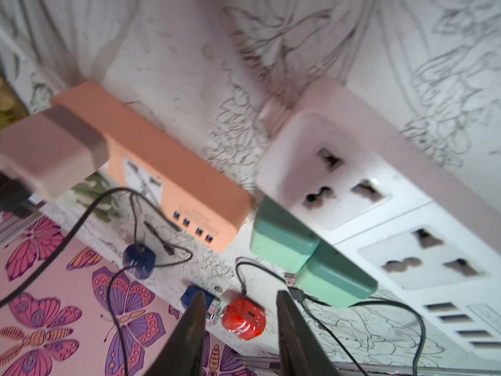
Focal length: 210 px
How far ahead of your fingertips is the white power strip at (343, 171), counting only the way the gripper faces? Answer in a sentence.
In the gripper's forward direction, the gap from the tips to the white power strip measures 1.5 cm.

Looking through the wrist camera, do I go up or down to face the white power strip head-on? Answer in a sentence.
For the fingers to point right at the white power strip, the wrist-cam view says move up.

